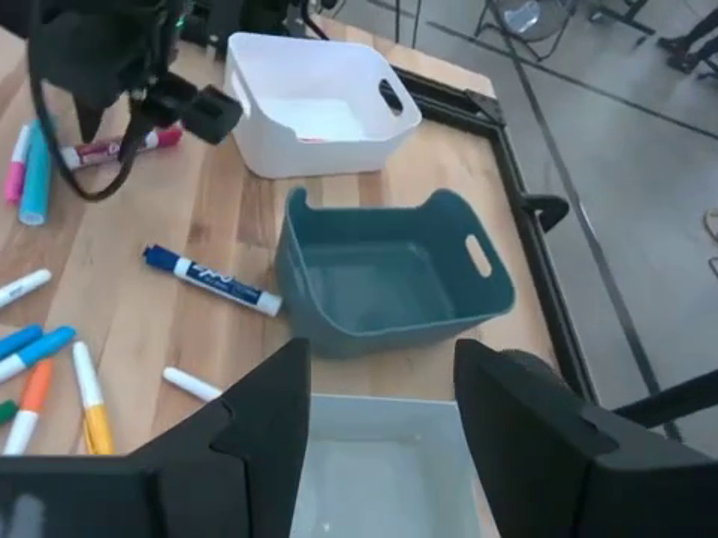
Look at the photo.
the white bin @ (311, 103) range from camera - 61 cm
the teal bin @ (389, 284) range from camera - 49 cm
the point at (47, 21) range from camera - 28 cm
